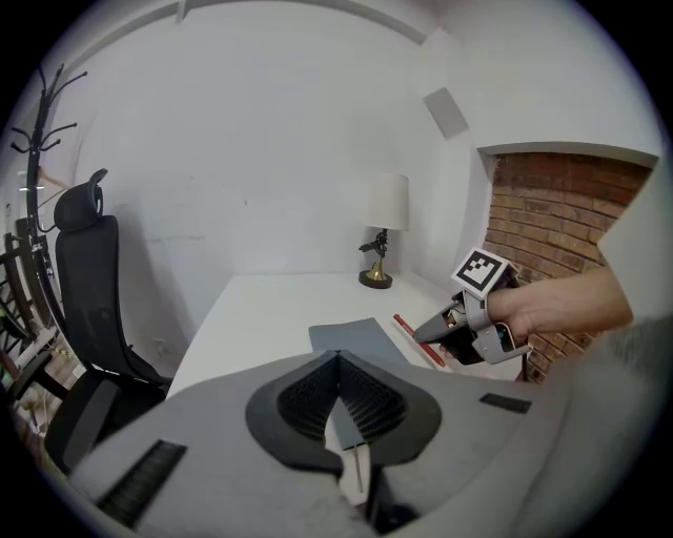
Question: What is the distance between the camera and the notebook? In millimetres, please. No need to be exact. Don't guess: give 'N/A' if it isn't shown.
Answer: 299 mm.

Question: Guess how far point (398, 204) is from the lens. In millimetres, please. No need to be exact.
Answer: 460 mm.

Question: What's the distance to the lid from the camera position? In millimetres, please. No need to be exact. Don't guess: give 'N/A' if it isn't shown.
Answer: N/A

